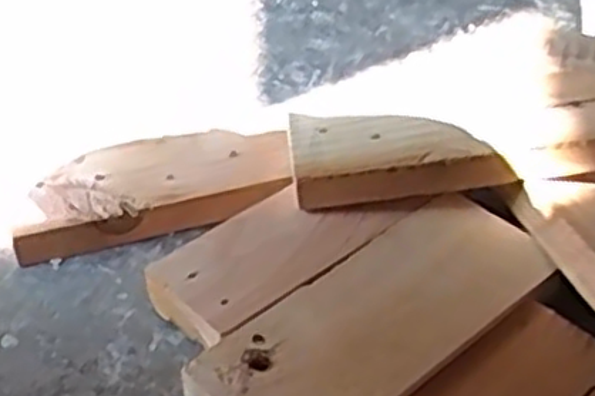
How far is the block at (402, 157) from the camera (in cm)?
50.6
